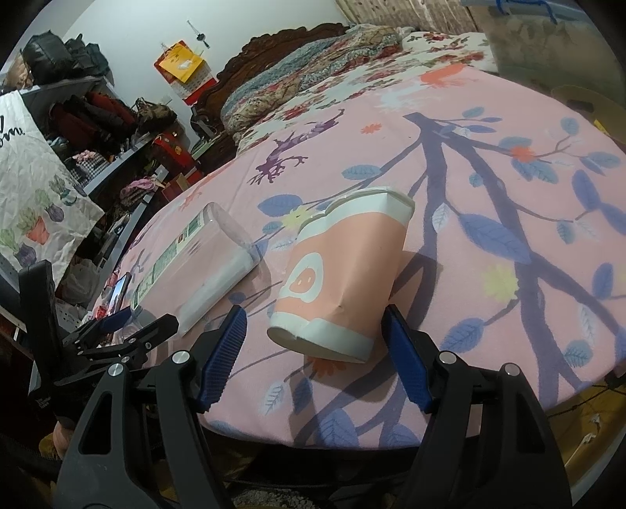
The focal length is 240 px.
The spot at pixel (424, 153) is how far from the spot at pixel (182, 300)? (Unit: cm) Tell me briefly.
It's about 27 centimeters.
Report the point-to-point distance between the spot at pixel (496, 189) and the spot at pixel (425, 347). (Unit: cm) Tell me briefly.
Approximately 14 centimeters.
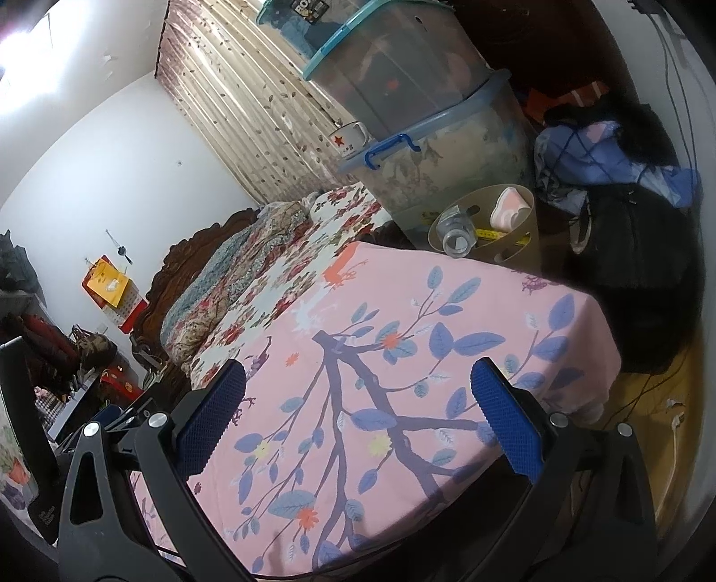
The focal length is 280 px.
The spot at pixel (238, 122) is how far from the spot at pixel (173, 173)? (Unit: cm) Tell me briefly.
It's about 92 centimeters.
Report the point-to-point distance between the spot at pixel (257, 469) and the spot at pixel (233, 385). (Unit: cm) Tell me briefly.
Approximately 28 centimeters.
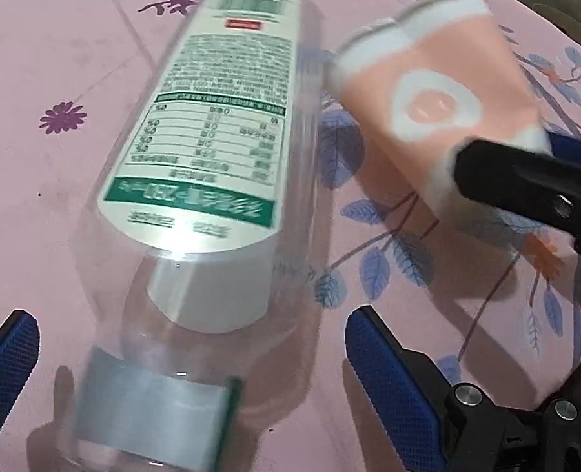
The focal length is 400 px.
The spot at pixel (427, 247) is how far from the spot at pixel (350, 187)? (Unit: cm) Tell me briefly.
It's about 4 centimeters.
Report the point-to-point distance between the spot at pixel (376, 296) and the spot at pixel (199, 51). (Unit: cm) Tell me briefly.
Approximately 11 centimeters.
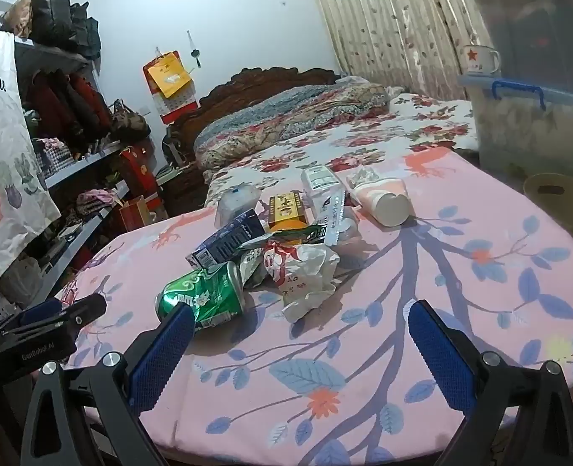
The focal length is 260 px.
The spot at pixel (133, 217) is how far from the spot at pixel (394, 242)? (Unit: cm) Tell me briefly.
It's about 176 centimeters.
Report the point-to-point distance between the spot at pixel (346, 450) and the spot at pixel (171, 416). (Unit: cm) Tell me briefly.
Approximately 17 centimeters.
